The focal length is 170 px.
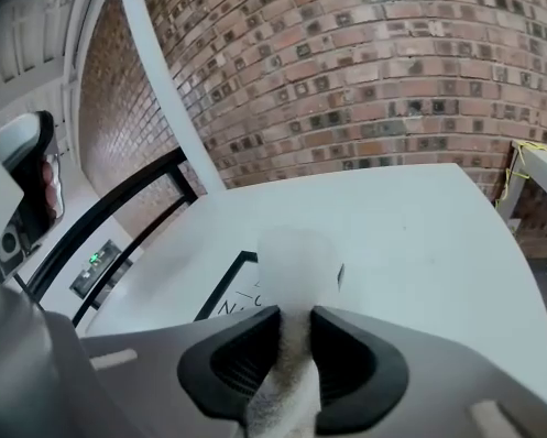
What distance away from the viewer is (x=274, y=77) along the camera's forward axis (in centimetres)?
48.9

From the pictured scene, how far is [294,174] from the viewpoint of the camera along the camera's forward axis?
0.716 m

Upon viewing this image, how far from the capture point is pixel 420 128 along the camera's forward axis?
366 millimetres

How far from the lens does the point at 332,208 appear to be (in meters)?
0.272

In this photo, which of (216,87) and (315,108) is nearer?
(315,108)

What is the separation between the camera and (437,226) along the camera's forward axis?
0.156m

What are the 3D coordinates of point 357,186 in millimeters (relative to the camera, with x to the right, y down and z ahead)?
(163, -66, 297)

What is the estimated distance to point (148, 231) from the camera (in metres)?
0.675

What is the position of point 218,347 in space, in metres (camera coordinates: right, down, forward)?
(-0.024, 0.051, 0.057)

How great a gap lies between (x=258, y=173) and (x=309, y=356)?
783 mm

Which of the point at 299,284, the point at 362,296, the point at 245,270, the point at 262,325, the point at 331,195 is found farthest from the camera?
the point at 331,195

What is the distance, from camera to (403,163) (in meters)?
0.464

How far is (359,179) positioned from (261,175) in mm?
557

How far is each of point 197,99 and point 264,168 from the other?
18.42 inches

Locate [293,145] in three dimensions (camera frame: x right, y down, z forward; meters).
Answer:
(0.073, -0.293, 0.632)

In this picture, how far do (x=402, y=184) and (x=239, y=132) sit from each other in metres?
0.673

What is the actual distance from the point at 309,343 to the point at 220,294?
16.2cm

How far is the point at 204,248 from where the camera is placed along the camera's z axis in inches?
13.28

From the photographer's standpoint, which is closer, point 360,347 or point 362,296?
point 360,347

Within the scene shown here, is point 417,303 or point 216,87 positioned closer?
point 417,303

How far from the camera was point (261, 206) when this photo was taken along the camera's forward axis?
0.380 meters

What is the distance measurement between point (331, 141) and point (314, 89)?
0.190 metres

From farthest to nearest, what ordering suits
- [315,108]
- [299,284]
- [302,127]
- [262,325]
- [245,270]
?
1. [302,127]
2. [315,108]
3. [245,270]
4. [299,284]
5. [262,325]
